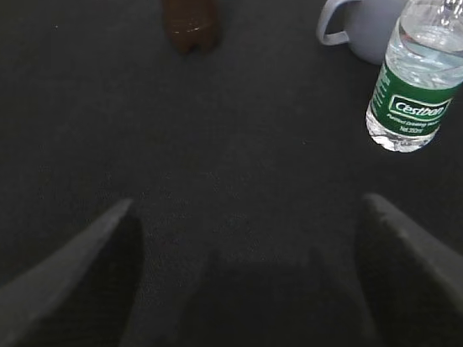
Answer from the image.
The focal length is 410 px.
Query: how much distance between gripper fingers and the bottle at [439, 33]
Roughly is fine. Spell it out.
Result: eight inches
